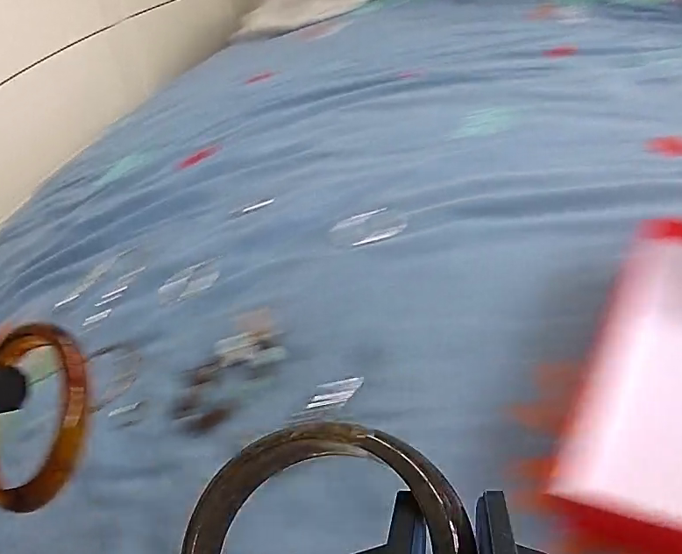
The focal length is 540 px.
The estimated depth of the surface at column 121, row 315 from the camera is 43.6 centimetres.
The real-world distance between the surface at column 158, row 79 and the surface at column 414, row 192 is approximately 155.6 centimetres.
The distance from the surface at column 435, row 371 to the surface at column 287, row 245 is 18.9 centimetres.
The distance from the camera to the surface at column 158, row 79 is 169.8 centimetres.
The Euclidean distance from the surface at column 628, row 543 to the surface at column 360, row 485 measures 12.7 centimetres.
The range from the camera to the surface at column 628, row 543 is 17.3 centimetres.
